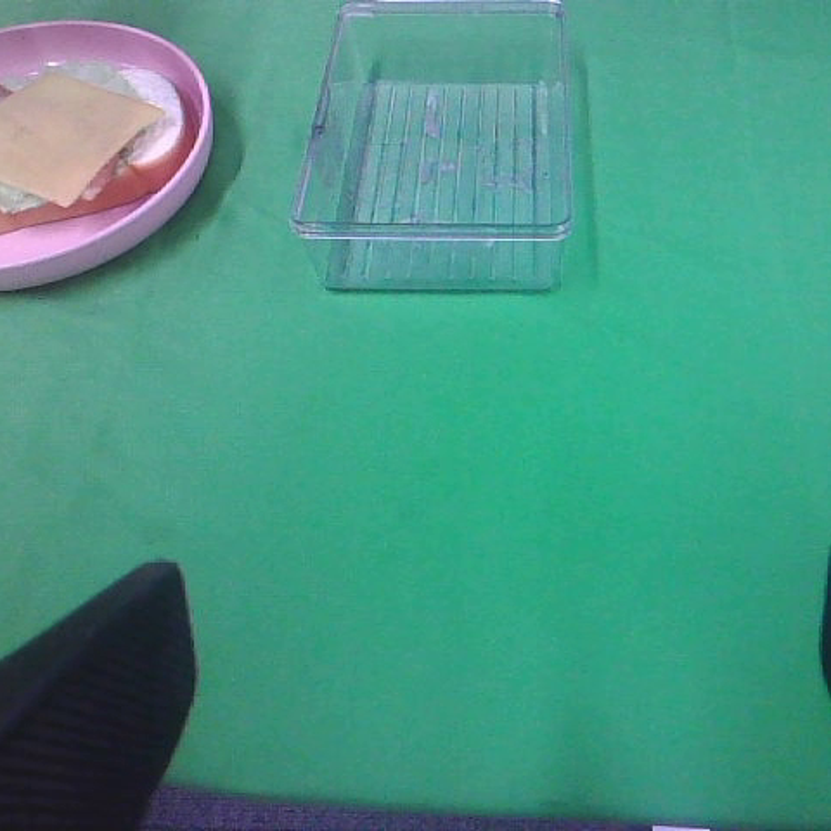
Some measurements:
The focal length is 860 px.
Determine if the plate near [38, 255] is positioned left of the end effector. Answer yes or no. Yes.
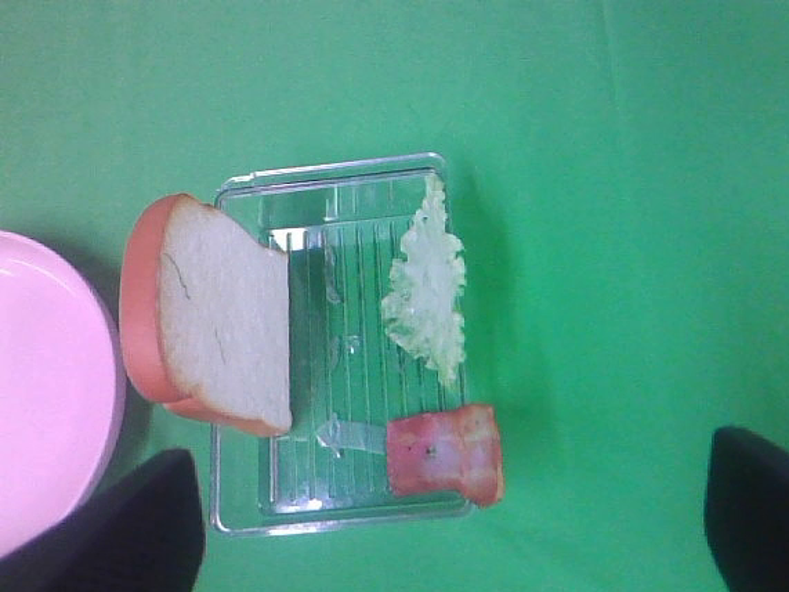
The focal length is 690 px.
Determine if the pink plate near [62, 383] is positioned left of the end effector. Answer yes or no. Yes.
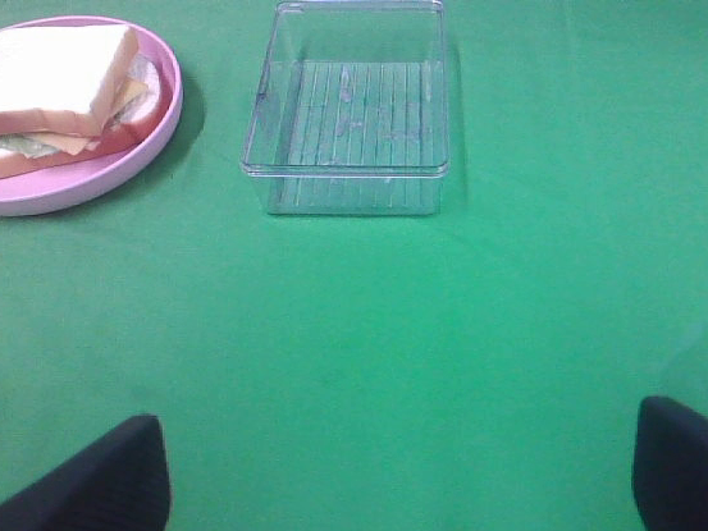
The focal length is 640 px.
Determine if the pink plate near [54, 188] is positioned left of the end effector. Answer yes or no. Yes.
